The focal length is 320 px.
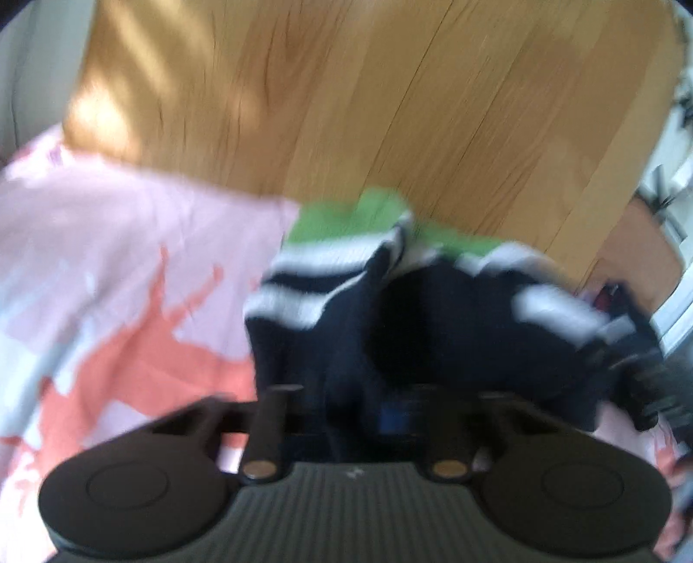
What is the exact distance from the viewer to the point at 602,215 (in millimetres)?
321

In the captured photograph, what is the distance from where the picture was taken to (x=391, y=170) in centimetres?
31.0

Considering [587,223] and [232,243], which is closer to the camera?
[232,243]

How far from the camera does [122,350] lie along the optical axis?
0.135 meters

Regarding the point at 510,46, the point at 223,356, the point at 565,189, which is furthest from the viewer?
the point at 565,189

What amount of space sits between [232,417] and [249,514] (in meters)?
0.042

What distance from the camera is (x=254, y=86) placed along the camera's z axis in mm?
249

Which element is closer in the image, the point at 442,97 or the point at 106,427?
the point at 106,427

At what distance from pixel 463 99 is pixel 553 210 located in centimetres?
17.5

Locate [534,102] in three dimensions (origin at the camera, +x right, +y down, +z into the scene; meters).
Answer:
(0.185, -0.202, 0.247)

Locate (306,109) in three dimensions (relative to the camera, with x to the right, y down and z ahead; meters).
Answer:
(-0.045, -0.180, 0.268)

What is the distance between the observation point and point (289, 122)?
275 millimetres

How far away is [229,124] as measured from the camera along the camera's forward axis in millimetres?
270

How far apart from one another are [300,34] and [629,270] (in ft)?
1.774

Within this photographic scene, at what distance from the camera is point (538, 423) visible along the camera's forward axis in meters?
0.075

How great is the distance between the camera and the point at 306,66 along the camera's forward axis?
0.238 m

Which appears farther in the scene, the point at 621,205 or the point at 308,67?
the point at 621,205

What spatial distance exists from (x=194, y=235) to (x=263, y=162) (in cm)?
12.0

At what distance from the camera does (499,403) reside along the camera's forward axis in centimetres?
8.6

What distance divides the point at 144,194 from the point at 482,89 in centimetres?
33.1

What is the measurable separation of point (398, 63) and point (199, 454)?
31.5 centimetres

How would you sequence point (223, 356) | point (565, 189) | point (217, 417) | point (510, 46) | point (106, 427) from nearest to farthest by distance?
1. point (217, 417)
2. point (106, 427)
3. point (223, 356)
4. point (510, 46)
5. point (565, 189)

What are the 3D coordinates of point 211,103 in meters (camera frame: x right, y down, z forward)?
(-0.140, -0.193, 0.254)
